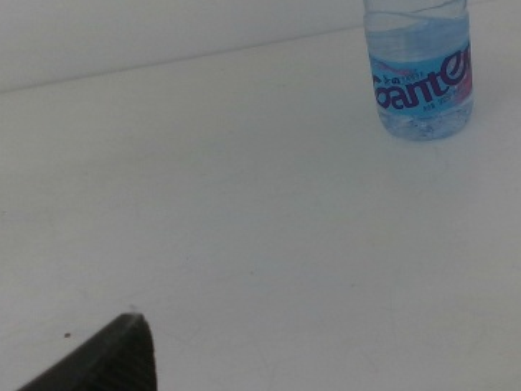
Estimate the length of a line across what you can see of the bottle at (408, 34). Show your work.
Real size ≈ 6.1 cm
Edges: (367, 37), (468, 31)
Size in pixels = √((468 − 367)² + (37 − 31)²) = 101 px
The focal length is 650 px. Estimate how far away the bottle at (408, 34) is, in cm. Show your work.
Distance from the camera = focal length × real size ÷ size in pixels = 650 × 6.1 ÷ 101 = 39.3 cm
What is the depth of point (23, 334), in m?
0.355
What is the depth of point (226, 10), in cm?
60.6
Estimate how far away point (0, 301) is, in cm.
38.0
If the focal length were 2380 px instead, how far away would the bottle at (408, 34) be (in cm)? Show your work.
Distance from the camera = focal length × real size ÷ size in pixels = 2380 × 6.1 ÷ 101 = 143.7 cm
